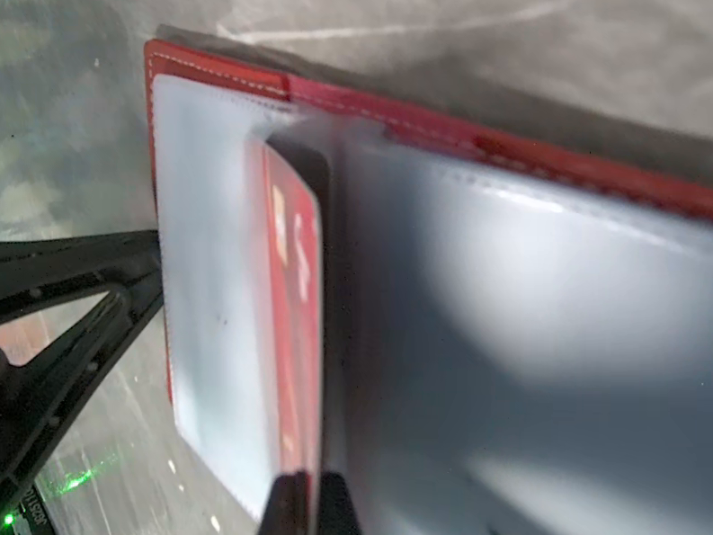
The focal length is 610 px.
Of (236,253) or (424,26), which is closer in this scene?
(424,26)

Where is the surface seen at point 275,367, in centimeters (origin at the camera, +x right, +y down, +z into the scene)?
(-1.7, 1.8, 12.9)

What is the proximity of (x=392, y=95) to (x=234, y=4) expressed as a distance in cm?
4.5

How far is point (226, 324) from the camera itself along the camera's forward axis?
14.1 cm

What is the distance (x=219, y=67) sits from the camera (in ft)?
0.401

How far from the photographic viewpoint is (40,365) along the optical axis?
0.528 feet

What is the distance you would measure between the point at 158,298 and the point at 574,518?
111 millimetres

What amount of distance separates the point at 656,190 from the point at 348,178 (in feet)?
0.154

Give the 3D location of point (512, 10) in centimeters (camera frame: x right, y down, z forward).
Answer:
(2.0, -3.1, 7.4)

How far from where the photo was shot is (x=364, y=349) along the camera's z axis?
0.111m

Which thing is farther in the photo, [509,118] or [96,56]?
[96,56]

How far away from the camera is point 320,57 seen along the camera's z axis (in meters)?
0.101

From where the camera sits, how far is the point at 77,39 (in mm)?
180

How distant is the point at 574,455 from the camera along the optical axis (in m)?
0.088

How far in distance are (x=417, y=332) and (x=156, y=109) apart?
0.274 ft

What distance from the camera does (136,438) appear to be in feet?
0.763

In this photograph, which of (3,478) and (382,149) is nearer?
(382,149)

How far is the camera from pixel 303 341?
112mm

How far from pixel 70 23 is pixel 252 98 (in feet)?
0.354

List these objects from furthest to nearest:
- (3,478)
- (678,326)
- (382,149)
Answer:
(3,478) → (382,149) → (678,326)

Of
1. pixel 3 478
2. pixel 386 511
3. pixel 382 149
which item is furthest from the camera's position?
pixel 3 478

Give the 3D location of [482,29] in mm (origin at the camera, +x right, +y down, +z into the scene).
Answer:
(17, -30, 78)

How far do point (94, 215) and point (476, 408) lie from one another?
0.160 metres
